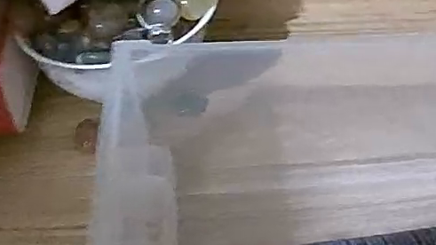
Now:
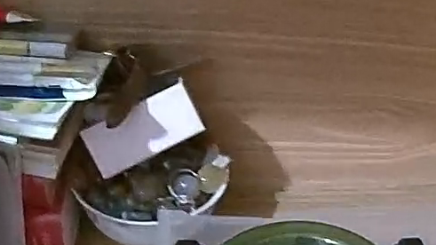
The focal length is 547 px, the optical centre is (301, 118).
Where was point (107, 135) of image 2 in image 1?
out of view
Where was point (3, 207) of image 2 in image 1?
out of view
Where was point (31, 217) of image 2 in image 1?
out of view
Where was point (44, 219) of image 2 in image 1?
out of view
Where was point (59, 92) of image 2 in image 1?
out of view
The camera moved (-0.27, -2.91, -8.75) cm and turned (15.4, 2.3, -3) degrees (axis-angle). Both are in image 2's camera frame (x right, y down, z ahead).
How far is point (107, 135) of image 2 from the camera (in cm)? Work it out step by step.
Match in image 1: out of view, so can't triangulate
Depth ≈ 31.8 cm
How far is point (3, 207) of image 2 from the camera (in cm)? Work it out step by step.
Match in image 1: out of view, so can't triangulate
Depth ≈ 26.5 cm
